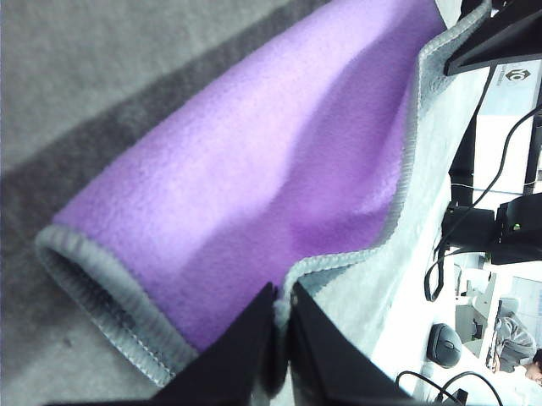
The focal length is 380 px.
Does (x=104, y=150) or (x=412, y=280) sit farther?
(x=412, y=280)

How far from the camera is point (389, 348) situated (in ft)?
1.311

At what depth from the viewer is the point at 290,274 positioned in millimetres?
116

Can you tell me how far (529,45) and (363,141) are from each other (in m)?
0.110

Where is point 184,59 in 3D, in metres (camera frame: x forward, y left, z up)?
(0.133, 0.034, 0.049)

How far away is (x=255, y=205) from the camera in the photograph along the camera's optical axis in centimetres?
13.4

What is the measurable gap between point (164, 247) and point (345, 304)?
20.4 centimetres

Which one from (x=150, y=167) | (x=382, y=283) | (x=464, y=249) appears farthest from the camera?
(x=464, y=249)

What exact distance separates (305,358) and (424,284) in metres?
0.452

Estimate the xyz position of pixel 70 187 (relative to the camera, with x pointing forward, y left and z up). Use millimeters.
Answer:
(106, 58, 4)

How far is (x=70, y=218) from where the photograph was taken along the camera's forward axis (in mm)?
94

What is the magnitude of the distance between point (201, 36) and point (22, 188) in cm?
7.9

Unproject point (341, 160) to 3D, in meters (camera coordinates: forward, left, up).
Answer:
(0.162, -0.025, 0.018)

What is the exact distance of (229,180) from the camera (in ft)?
0.410

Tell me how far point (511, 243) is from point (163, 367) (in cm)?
49.5

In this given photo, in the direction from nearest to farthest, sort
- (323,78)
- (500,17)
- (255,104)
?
(255,104) < (323,78) < (500,17)

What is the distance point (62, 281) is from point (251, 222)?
0.191 ft

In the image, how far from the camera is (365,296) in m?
0.316

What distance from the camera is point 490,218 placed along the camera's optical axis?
523 millimetres

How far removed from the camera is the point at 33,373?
105 mm

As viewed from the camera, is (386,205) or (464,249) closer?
(386,205)

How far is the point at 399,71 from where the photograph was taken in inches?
7.51
